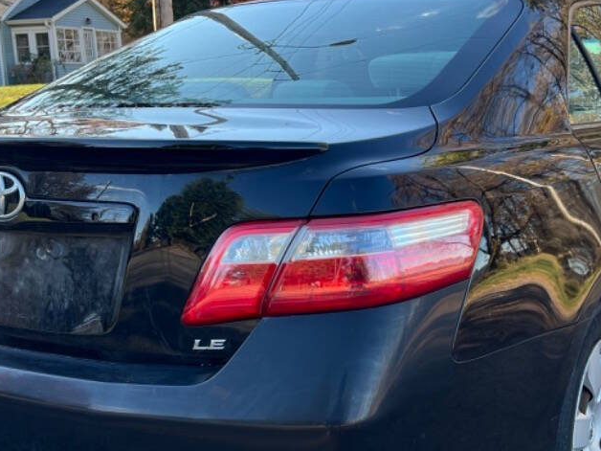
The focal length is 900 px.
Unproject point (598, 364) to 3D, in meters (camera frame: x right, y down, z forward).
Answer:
(0.85, 0.40, 2.55)

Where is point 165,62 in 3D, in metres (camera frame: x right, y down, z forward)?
(-0.46, -0.55, 3.07)

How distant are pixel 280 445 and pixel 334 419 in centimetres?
12

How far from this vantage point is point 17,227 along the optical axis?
2.06 metres

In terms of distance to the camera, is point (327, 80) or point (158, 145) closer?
point (158, 145)

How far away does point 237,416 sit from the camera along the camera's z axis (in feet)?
5.79

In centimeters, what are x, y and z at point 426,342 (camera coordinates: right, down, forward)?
(26, 24, 183)

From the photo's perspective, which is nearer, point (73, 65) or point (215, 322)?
point (215, 322)

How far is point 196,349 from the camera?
186 cm

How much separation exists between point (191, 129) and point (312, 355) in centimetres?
66

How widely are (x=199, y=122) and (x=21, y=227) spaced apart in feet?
1.64

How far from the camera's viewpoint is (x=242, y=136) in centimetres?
199

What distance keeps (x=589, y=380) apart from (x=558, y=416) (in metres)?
0.32

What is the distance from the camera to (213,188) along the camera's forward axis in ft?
6.17

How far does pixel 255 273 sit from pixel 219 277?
0.08 metres

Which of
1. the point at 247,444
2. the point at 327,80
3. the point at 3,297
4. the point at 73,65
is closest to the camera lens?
the point at 247,444

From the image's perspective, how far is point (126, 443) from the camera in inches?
73.8

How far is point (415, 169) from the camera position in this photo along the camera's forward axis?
1942mm

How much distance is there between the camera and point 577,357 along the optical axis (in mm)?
2294

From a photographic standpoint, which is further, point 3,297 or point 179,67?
point 179,67

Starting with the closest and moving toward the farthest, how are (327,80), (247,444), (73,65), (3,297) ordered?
(247,444), (3,297), (327,80), (73,65)

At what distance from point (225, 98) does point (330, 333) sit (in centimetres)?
105

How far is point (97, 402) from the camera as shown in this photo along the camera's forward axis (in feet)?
6.21
